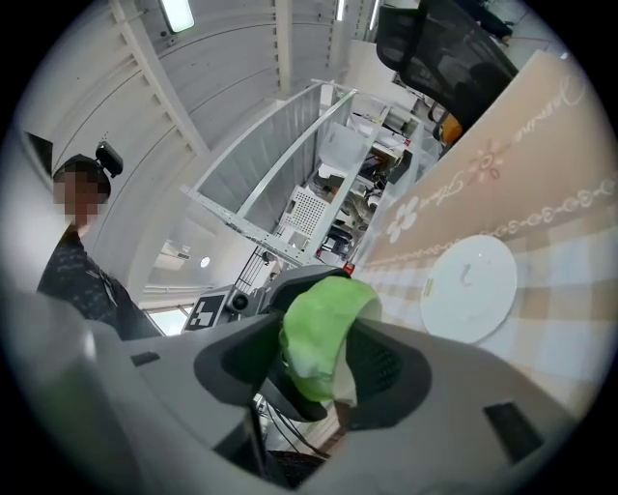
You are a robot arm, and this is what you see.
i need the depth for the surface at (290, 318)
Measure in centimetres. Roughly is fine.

9 cm.

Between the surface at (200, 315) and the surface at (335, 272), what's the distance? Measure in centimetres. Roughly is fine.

17 cm.

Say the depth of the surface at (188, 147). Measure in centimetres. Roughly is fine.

126 cm.

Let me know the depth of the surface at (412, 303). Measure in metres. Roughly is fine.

0.23 m.

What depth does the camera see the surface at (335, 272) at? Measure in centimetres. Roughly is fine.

13 cm.

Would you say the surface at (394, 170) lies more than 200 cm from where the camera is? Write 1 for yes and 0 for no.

0

